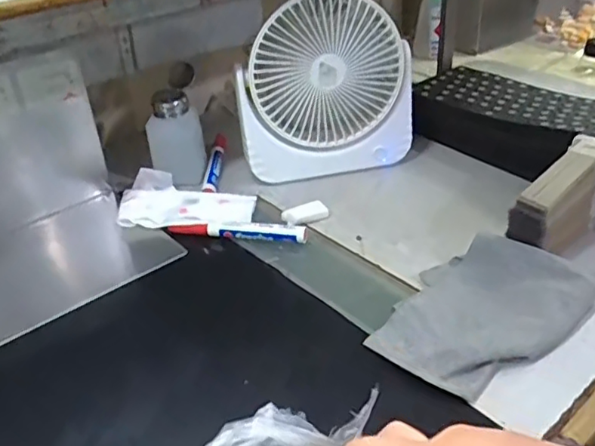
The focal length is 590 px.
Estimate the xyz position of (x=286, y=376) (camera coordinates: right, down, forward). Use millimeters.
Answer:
(-8, 117, 450)

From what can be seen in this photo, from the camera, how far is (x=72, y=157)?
2.138 ft

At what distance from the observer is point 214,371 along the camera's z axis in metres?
0.46

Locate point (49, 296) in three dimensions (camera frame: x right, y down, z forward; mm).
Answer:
(-283, 84, 681)

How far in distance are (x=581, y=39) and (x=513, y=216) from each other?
0.86 metres

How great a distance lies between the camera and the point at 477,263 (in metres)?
0.52

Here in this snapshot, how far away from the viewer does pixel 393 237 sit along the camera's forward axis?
0.59 m

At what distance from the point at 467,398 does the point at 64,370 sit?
312 mm

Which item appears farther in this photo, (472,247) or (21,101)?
(21,101)

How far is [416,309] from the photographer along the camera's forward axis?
47.8cm

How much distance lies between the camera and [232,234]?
595 millimetres

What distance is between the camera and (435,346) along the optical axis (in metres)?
0.45

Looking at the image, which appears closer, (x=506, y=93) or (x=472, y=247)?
(x=472, y=247)

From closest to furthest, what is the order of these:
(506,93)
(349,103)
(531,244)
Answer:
1. (531,244)
2. (349,103)
3. (506,93)

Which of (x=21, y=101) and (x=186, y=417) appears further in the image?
(x=21, y=101)

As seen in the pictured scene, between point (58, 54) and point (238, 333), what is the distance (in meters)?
0.34

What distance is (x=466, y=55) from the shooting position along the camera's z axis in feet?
3.59

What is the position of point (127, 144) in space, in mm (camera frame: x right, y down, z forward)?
(-247, -114, 861)

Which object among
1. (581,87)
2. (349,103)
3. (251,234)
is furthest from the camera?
(581,87)

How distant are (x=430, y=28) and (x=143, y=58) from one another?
0.51 meters

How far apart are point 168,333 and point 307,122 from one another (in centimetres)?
30.7

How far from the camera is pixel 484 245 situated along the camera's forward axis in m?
0.53

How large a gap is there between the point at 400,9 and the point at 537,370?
80.1 centimetres
